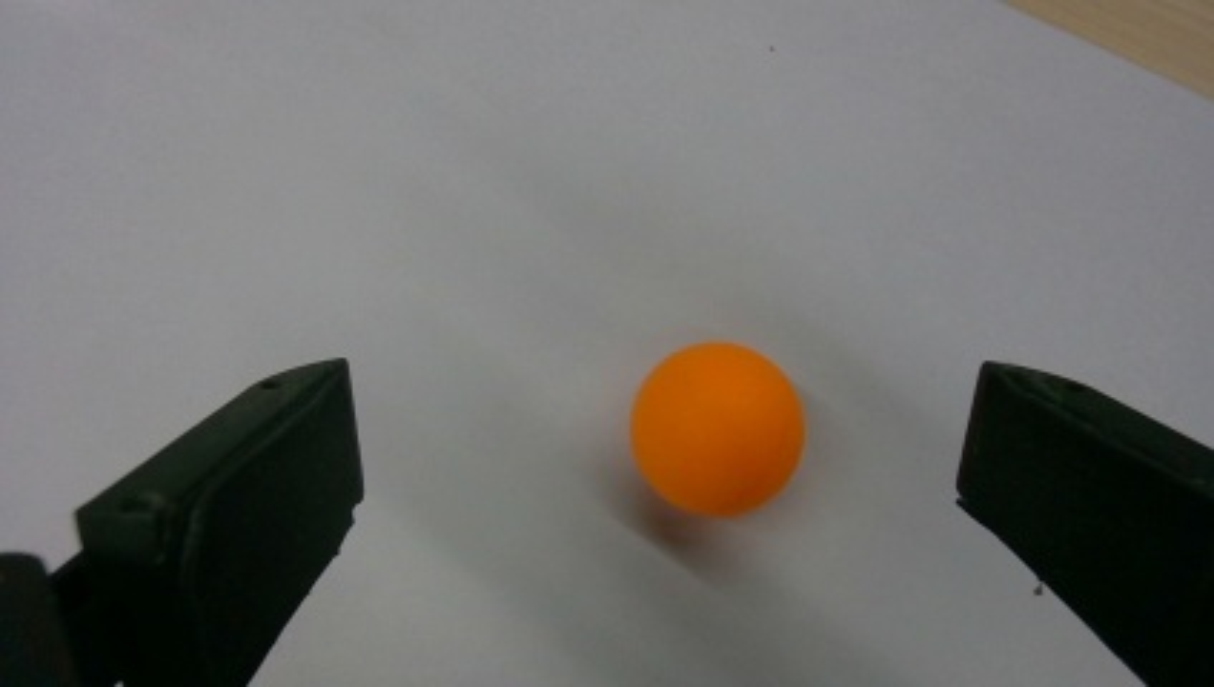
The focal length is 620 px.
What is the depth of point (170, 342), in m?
0.17
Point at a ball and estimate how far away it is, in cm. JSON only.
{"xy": [720, 427], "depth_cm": 12.8}
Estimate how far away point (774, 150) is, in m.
0.20
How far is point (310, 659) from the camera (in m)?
0.14
